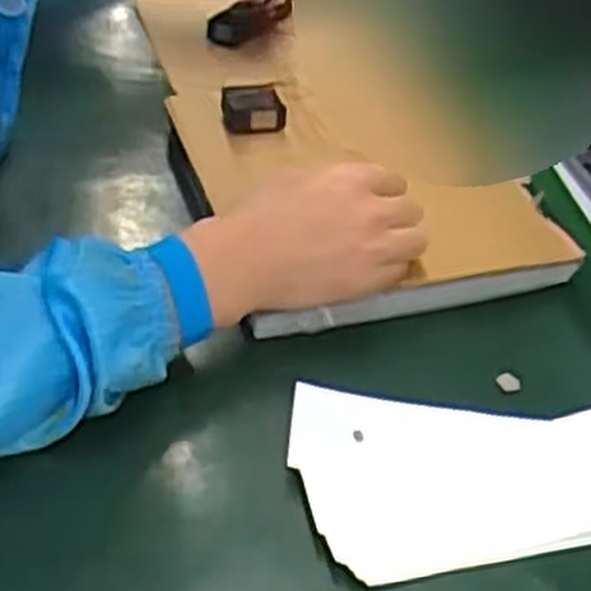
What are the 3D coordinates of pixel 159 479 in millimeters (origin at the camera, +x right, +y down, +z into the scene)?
(-69, 93, 499)

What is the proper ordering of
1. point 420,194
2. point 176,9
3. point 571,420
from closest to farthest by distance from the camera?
point 571,420
point 420,194
point 176,9

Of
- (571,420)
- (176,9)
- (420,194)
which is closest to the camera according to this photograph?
(571,420)

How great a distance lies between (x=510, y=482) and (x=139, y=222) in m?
0.305

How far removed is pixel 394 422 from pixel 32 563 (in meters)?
0.195

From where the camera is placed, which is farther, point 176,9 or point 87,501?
point 176,9

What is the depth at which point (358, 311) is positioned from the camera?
0.590 meters

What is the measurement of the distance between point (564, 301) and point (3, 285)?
34.4cm

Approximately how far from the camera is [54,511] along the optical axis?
0.473 metres

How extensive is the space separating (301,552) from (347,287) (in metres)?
0.162

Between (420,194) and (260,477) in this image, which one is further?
(420,194)

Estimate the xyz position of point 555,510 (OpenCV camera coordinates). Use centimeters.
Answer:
(12.6, 10.3, 48.9)

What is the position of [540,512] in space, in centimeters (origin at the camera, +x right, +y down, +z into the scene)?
(11.8, 10.4, 48.7)

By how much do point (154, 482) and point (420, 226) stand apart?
218 mm

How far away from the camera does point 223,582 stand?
447 millimetres

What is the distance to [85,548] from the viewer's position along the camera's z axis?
0.462 metres

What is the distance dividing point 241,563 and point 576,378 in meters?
0.222

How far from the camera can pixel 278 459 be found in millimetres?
496

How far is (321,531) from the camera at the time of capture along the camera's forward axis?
46.0cm

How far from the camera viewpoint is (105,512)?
47.8 cm

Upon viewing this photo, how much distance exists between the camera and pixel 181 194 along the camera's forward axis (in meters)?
0.711

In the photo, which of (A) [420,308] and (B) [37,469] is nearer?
(B) [37,469]

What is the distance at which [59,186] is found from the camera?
0.696m
